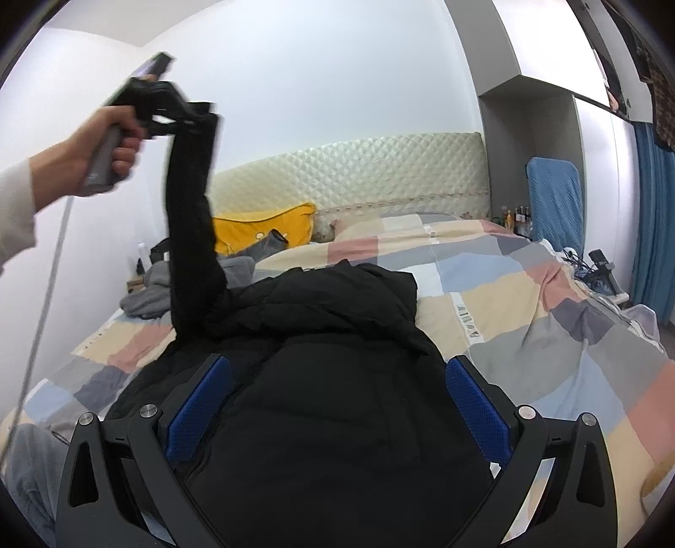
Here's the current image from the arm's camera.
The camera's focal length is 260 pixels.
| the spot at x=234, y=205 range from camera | 1.4m |
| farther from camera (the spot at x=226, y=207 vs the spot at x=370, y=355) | the spot at x=226, y=207 |
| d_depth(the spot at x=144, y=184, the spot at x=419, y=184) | 0.2m |
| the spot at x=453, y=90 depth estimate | 1.1m |
